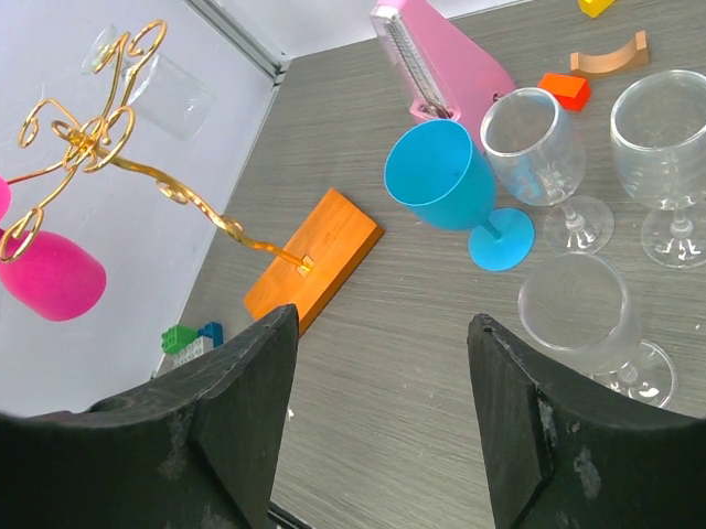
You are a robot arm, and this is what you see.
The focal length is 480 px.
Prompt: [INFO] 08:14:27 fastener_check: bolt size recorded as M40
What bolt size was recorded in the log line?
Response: The recorded bolt size was M40.

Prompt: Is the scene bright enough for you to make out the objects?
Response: Yes, the scene is brightly lit and the objects are easy to make out.

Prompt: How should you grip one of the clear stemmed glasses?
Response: Gently, with light, even pressure.

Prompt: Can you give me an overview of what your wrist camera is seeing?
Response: I'm looking down at a grey wood-grain surface between my two dark gripper fingers. On the right are several stemmed glasses, most of them clear and one blue, with a pink device behind them. On the left, a gold-coloured rack on a wooden base holds more drinkware, and a few toy blocks are scattered around.

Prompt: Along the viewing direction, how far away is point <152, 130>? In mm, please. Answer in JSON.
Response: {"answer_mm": 851}

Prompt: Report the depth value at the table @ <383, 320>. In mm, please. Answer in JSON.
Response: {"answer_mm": 565}

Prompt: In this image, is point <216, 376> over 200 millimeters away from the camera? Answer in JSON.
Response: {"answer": false}

